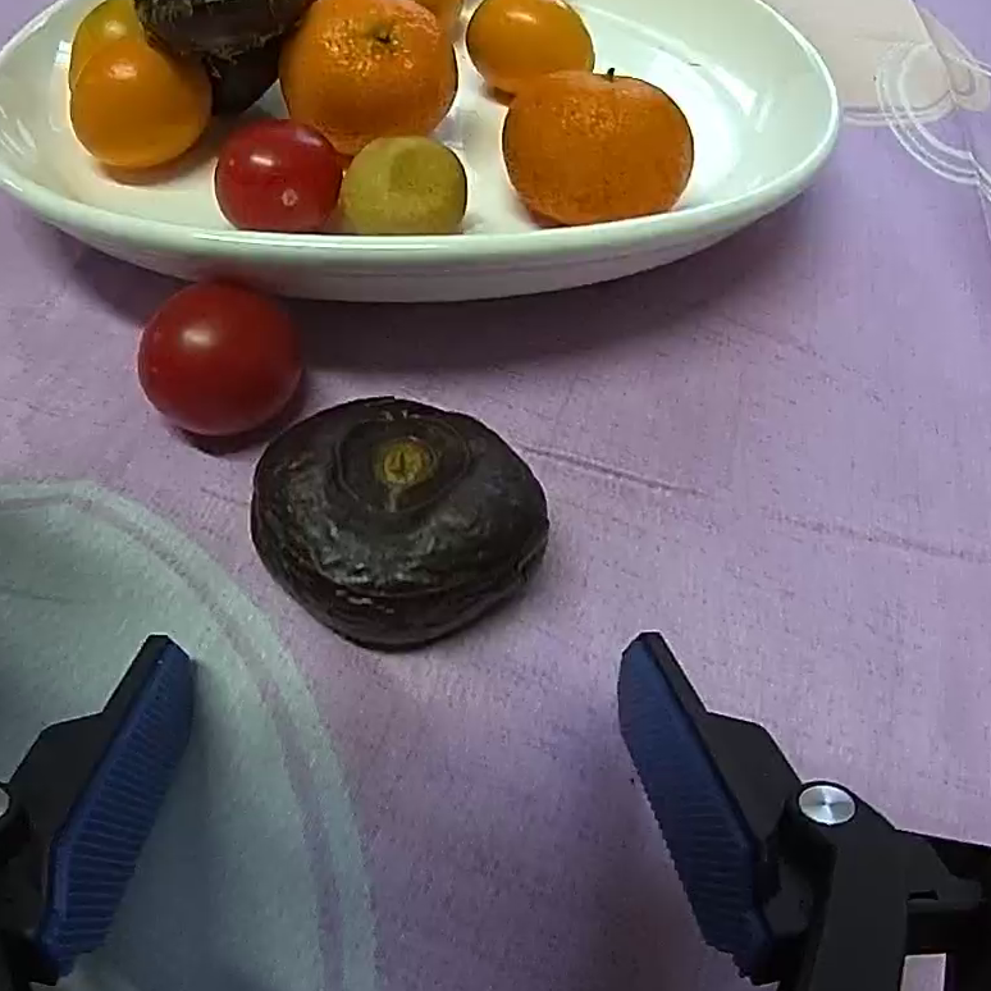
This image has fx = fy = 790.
Q1. If the white plate at pixel (x=756, y=90) were pushed a little toward the left edge of the frame, would it get farther from the centre?
A. no
B. yes
A1. A. no

Q2. A hand reaching in from which edge of the photo is more likely to knock the red tomato at pixel (x=222, y=362), left or right?
A. left
B. right
A2. A. left

Q3. If the red tomato at pixel (x=222, y=362) is pushed straight away from the dark fruit at pixel (x=400, y=519), which way does the red tomato at pixel (x=222, y=362) slide in the image, right or left?
A. left
B. right
A3. A. left

Q4. Suppose the wrist-camera picture is spun 180 degrees. Of the orange at pixel (x=371, y=67) or the dark fruit at pixel (x=400, y=519), which ends up closer to the image's bottom?
A. the orange
B. the dark fruit
A4. A. the orange

Q5. With two side-by-side cameras at this spot, which would have the bigger pixel offset between views: the dark fruit at pixel (x=400, y=519) or the orange at pixel (x=371, y=67)?
A. the dark fruit
B. the orange
A5. A. the dark fruit

